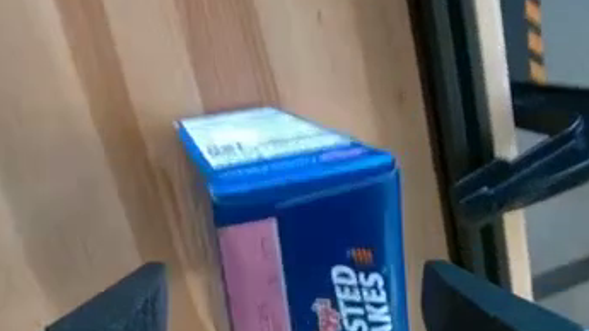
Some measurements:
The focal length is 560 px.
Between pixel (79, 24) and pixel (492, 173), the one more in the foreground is pixel (79, 24).
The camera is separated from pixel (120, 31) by 21.7 centimetres.
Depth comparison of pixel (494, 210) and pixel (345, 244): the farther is pixel (494, 210).
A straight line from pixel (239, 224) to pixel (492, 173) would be 16.5 centimetres long.
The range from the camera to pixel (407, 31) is 25.4 centimetres.
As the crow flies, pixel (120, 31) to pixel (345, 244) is 14.2 centimetres.
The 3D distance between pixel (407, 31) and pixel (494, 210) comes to 8.7 centimetres.
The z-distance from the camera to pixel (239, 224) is 11.6 centimetres.
